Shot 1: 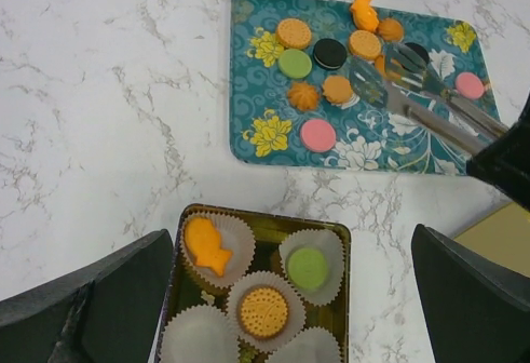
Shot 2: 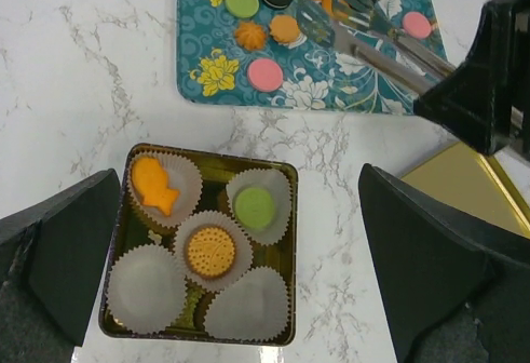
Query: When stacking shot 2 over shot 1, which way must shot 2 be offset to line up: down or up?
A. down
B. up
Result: A
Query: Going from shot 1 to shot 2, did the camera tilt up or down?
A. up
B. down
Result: B
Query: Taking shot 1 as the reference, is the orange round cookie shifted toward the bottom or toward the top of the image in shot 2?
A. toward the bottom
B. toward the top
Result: B
